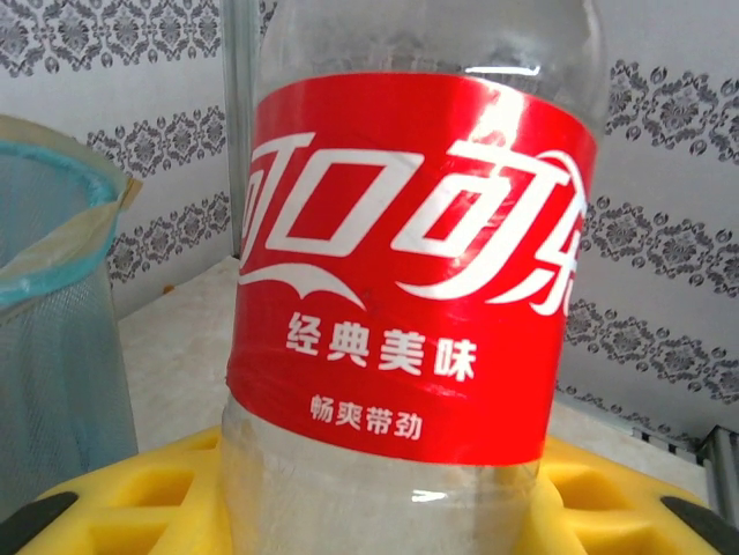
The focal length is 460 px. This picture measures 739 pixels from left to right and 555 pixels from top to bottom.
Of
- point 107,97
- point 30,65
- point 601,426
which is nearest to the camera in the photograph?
point 30,65

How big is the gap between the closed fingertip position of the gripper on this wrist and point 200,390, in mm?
475

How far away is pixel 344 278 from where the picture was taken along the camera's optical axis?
0.056 metres

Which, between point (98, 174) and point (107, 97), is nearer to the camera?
point (98, 174)

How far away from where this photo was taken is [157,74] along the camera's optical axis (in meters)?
0.548

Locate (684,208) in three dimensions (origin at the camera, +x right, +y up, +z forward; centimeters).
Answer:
(33.7, 7.6, 47.0)

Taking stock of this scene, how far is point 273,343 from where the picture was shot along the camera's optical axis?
2.40 inches

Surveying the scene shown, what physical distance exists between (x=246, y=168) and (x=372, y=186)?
0.703 metres

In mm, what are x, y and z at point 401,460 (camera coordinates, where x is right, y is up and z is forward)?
(5, -21, 54)

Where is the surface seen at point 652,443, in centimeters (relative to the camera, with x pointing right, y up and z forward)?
(35.4, -19.7, 54.7)

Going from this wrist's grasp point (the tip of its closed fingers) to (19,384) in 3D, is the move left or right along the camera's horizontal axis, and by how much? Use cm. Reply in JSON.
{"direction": "left", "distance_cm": 17.3}

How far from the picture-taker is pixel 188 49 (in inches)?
22.57

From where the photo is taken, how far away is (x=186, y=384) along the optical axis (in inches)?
20.73

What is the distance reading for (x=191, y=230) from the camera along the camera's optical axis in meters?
0.690

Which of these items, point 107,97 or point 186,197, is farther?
point 186,197

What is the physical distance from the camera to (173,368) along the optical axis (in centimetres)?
54.3

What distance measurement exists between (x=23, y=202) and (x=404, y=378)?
38.8cm

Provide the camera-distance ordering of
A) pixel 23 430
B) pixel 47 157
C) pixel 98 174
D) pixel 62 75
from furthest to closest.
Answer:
pixel 62 75 > pixel 47 157 > pixel 98 174 > pixel 23 430

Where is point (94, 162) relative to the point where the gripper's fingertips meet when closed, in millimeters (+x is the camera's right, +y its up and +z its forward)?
(-182, 114, 210)

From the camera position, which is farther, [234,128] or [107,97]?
[234,128]

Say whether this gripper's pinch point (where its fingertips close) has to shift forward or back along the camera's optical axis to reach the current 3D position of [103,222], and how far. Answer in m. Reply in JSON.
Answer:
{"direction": "forward", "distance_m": 0.144}

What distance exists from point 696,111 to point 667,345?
0.878 feet

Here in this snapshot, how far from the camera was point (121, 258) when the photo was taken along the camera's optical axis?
1.959 ft

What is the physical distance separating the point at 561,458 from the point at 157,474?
0.062m

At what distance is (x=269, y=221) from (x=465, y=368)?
0.033 m

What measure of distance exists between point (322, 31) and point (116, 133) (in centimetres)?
56.3

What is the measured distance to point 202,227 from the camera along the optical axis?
70.8 centimetres
